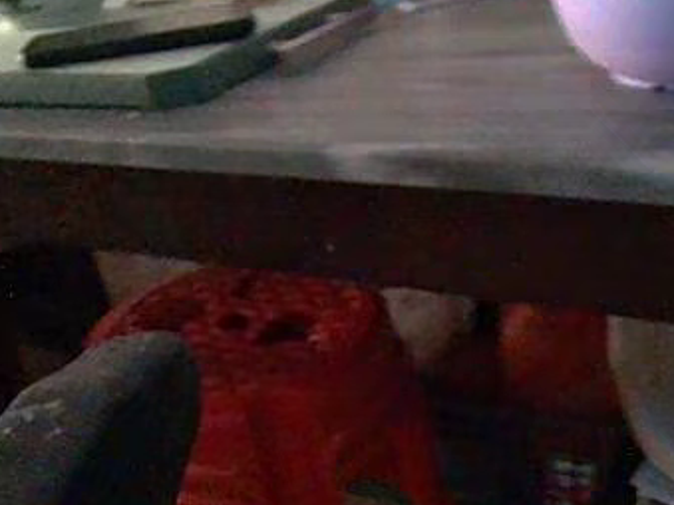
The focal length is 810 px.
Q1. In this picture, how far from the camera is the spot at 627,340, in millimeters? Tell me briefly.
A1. From the lens, the spot at 627,340 is about 791 mm away.

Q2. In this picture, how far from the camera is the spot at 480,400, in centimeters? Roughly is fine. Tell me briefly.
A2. From the viewpoint of this photo, the spot at 480,400 is 96 cm away.

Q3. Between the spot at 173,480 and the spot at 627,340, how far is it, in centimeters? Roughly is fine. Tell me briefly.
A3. distance from the spot at 627,340 to the spot at 173,480 is roughly 77 cm

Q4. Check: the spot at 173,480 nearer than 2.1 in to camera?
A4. no

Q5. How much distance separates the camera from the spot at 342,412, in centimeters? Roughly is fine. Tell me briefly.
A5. The spot at 342,412 sits 70 cm from the camera.

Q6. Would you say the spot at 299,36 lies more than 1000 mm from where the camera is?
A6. no

